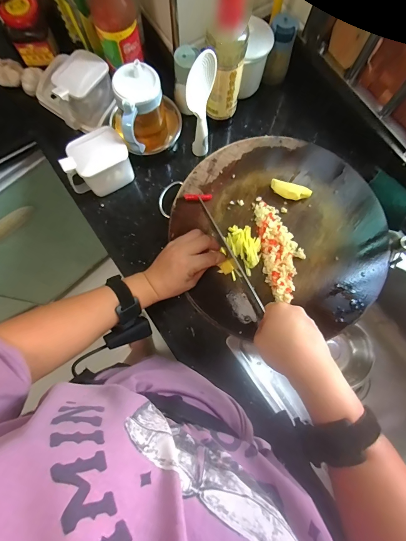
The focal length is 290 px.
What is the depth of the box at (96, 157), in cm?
52.5
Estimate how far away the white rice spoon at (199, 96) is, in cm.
49.3
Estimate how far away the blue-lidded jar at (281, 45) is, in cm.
57.6
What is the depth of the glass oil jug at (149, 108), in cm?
52.3
